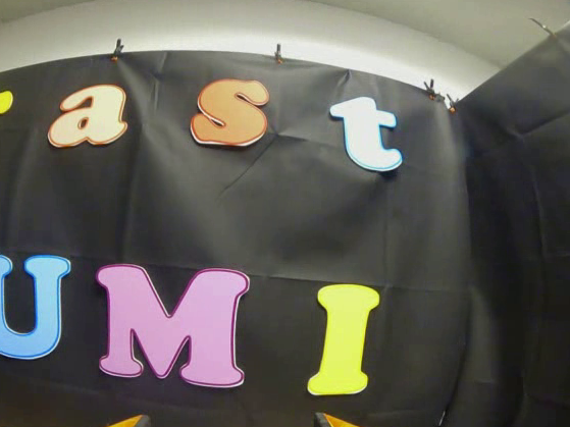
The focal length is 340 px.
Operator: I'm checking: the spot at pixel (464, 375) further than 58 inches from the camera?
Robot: Nope.
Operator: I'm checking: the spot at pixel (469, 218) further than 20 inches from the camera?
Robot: Yep.
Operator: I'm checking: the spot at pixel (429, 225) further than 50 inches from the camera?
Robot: Nope.
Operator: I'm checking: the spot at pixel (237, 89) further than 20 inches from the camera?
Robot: Yep.
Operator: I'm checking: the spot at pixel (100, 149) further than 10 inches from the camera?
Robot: Yep.
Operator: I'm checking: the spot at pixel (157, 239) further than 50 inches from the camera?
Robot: Nope.
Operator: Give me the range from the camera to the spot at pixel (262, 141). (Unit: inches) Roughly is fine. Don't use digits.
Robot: Thirty-five inches.
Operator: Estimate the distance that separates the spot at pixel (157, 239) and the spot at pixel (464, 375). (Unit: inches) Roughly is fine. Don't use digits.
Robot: Thirty-seven inches.
